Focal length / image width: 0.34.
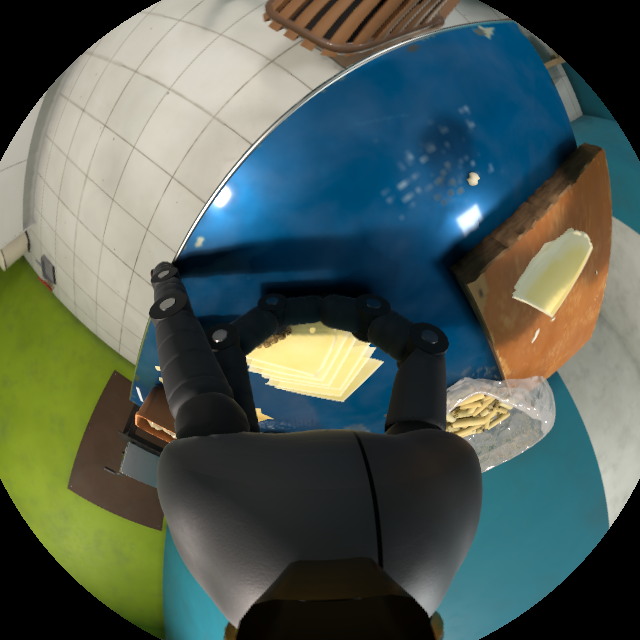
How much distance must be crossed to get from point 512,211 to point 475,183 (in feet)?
0.125

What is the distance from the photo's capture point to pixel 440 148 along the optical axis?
68 mm

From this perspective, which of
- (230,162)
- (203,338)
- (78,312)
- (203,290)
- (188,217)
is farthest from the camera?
(78,312)

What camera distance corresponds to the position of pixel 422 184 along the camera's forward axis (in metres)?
0.081

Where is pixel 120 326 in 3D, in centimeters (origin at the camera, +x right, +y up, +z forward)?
(-151.7, -4.9, 113.8)

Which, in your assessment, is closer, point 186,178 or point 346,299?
point 346,299

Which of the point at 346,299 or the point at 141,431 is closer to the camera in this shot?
the point at 346,299

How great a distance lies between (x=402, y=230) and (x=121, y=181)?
1229 mm

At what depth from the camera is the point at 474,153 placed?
0.214 ft

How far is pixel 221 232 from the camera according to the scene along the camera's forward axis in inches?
3.84

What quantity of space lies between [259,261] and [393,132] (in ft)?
0.308

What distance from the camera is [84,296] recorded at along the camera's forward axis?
36.91 inches

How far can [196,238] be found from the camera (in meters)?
0.098

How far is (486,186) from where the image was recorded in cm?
7.5

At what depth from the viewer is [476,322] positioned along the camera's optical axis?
139mm

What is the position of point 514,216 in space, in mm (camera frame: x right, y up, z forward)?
(116, 62, 80)

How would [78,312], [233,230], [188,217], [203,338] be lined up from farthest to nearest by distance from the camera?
[78,312] → [188,217] → [233,230] → [203,338]

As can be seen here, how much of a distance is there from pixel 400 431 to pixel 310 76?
932mm

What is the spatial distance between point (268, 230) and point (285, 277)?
0.028 meters

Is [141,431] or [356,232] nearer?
[356,232]

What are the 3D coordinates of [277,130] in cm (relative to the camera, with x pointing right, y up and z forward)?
(-1.8, 8.2, 6.6)

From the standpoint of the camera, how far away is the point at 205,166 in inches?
23.49

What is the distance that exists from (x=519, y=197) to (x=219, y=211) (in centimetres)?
17.3
